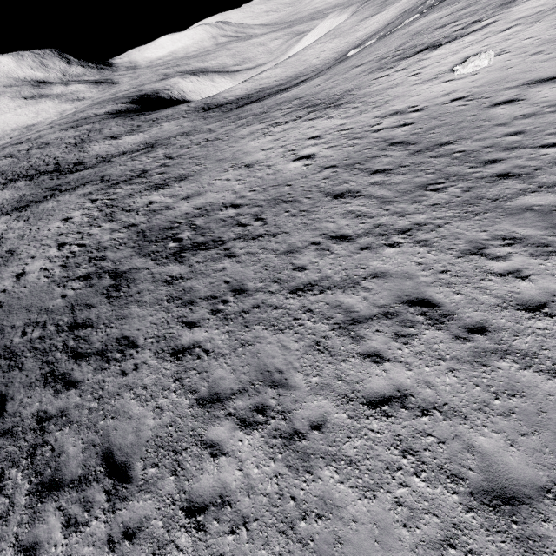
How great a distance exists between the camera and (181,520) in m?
5.29

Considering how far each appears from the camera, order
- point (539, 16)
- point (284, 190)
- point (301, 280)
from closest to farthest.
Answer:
point (301, 280) < point (284, 190) < point (539, 16)

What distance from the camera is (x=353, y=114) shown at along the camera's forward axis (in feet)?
63.7

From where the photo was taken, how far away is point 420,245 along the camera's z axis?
28.3 ft

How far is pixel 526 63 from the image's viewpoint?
46.9 feet

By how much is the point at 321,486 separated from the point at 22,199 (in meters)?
44.6

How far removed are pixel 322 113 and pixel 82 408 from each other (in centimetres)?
2399

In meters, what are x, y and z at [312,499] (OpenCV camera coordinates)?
(0.61, 3.94, 4.96)

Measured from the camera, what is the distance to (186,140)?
3416 centimetres

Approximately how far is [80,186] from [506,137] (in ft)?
121

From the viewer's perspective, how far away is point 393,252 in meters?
8.81

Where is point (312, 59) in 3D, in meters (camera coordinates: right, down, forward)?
(7.64, -48.63, 61.88)

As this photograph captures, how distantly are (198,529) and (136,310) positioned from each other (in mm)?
7694

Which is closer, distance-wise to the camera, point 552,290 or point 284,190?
point 552,290

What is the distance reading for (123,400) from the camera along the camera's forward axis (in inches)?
306

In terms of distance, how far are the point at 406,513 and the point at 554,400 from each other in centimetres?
330

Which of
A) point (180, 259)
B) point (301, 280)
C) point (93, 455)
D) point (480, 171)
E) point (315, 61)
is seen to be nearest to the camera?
point (93, 455)

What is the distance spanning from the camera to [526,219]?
312 inches

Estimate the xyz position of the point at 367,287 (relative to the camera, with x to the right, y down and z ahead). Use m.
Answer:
(2.60, 0.29, 8.10)

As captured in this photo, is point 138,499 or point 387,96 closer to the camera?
point 138,499

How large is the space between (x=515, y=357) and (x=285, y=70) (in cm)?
7665

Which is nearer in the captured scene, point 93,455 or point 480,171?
point 93,455

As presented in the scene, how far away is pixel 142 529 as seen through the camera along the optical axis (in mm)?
5371
